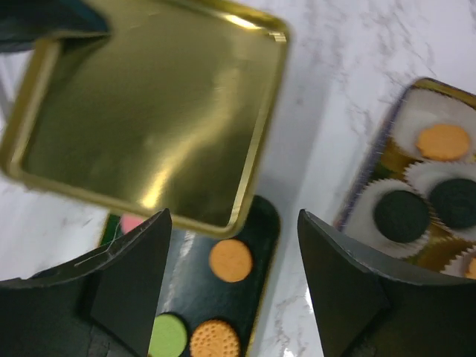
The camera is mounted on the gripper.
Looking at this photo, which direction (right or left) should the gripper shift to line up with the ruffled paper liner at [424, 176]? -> right
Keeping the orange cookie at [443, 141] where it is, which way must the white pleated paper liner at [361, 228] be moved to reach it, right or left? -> right
